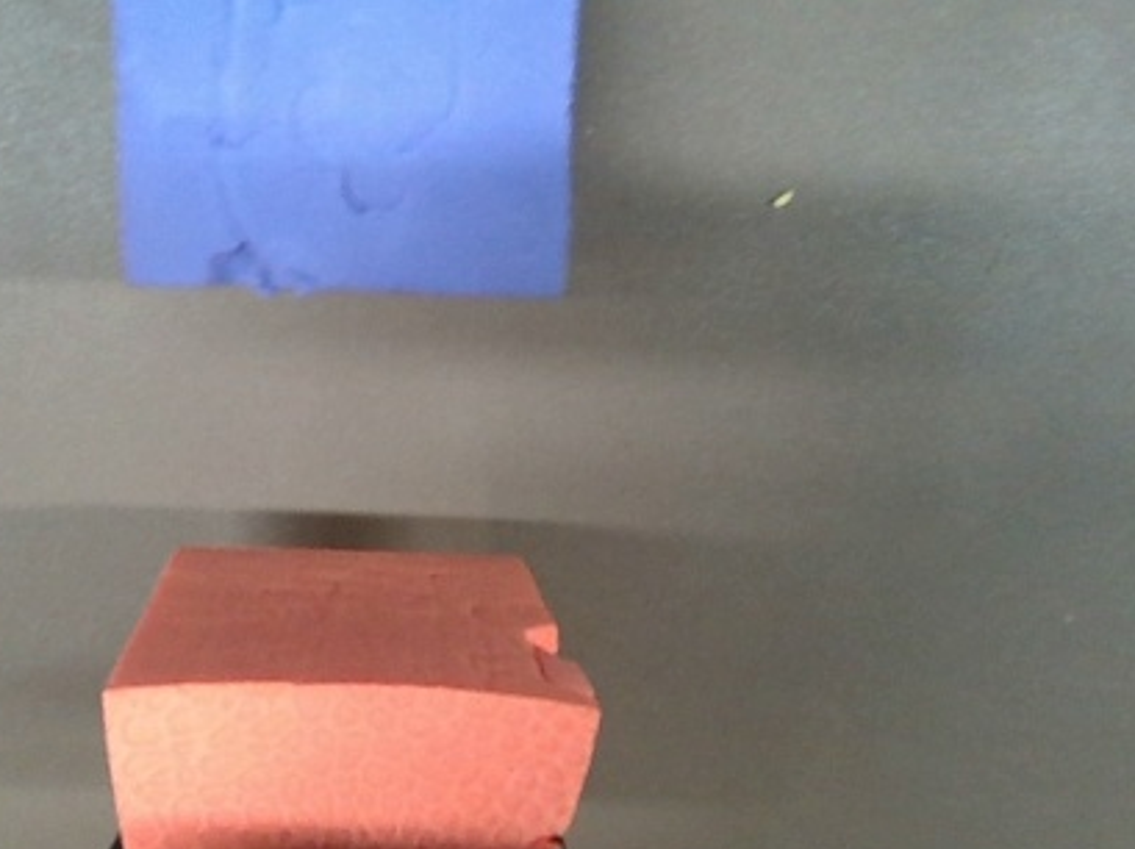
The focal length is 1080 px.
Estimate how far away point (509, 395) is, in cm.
21.2
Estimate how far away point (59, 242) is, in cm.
20.3
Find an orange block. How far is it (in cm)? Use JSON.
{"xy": [351, 733], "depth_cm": 12.9}
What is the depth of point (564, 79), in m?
0.14
